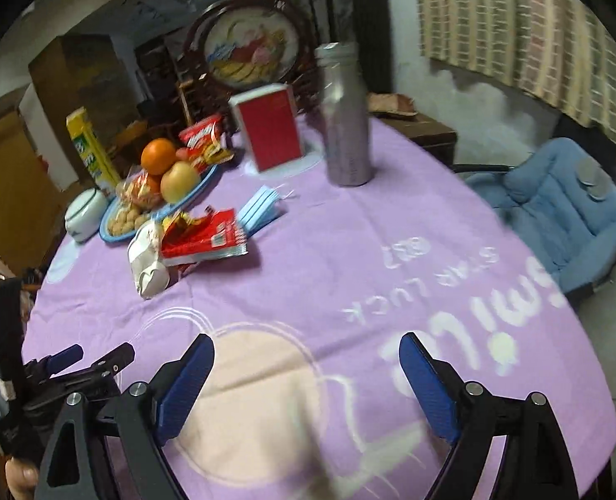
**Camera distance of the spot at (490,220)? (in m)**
Depth: 0.27m.

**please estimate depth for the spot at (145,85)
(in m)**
3.06m from the camera.

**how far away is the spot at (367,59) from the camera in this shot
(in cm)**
That's 128cm.

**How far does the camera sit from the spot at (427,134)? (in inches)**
42in.

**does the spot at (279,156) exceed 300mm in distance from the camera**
Yes

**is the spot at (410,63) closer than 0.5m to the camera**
No

